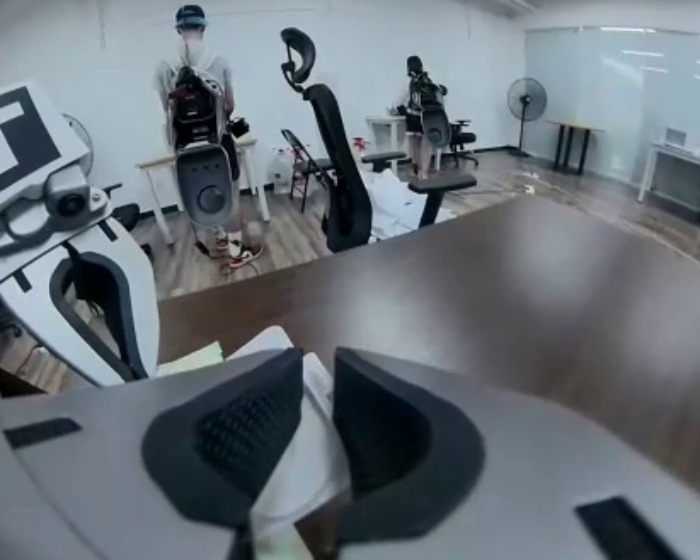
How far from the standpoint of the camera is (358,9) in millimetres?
2052

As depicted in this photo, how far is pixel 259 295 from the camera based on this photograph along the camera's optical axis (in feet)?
0.95

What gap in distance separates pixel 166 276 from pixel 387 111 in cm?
323.1

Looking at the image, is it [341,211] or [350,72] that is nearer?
[341,211]

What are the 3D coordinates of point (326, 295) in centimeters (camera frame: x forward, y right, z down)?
(29.0, -2.6, 1.8)

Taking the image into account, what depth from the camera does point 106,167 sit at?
6.296ft

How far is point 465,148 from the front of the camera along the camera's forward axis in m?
3.91

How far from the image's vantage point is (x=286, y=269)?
0.33 meters

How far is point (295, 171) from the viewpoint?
8.247ft

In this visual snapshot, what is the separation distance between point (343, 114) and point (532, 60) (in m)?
4.01

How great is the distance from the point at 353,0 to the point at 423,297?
146.43 inches

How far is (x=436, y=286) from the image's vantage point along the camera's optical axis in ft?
0.96

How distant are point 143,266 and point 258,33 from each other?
3215mm

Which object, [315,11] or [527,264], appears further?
[315,11]

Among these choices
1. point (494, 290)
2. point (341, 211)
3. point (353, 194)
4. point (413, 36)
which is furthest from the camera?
point (413, 36)

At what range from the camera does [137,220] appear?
4.818ft

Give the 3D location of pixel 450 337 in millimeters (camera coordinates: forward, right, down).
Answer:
(239, 93, 55)

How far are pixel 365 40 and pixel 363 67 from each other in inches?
14.22

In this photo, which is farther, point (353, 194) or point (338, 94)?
point (338, 94)

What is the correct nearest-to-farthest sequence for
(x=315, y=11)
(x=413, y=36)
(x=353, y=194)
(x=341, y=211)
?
(x=353, y=194)
(x=341, y=211)
(x=315, y=11)
(x=413, y=36)

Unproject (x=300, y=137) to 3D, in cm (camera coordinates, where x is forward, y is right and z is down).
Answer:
(268.5, -56.9, -169.0)

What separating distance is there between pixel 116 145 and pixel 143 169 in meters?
1.15

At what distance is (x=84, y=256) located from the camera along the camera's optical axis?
4.34 inches
